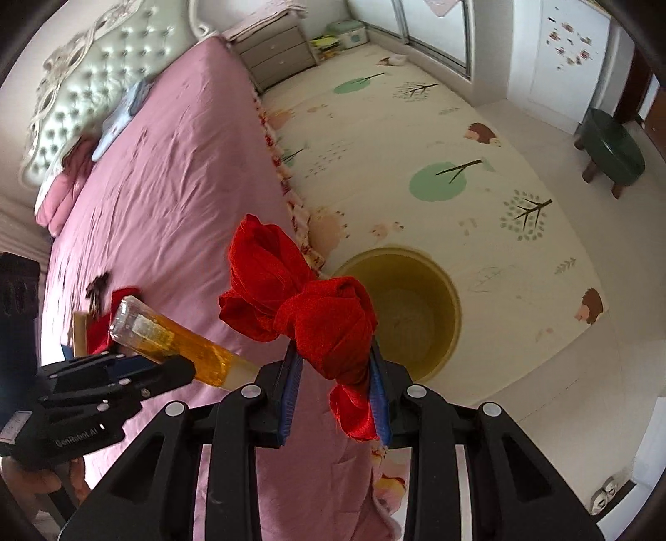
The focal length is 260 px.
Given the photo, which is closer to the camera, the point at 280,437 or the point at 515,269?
the point at 280,437

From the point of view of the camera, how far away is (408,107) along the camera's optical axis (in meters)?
0.888

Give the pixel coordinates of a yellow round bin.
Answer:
[441,291]

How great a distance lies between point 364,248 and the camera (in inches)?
31.10

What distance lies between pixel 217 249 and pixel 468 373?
2.221 ft

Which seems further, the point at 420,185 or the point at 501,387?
the point at 420,185

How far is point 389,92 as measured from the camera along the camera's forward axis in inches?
37.19

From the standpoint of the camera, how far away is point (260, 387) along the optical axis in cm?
8.0

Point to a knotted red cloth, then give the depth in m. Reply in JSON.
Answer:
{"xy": [308, 308], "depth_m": 0.100}

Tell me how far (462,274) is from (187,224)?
0.693 meters

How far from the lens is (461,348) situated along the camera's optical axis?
0.630 m

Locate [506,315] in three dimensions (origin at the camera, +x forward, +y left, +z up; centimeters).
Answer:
(60.5, -50.2, -10.2)

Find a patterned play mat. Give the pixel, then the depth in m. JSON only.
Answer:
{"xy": [416, 137], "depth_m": 0.835}

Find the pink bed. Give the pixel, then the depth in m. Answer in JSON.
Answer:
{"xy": [167, 200], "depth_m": 0.385}

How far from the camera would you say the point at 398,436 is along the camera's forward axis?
0.063m

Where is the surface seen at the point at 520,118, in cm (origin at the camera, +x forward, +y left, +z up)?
(72.0, -83.0, 71.0)

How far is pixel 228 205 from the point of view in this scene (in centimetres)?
35.3

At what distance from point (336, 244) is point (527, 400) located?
787mm

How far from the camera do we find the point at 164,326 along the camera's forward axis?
13.4cm

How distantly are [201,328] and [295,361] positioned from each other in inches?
9.24

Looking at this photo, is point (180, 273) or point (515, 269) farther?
point (515, 269)
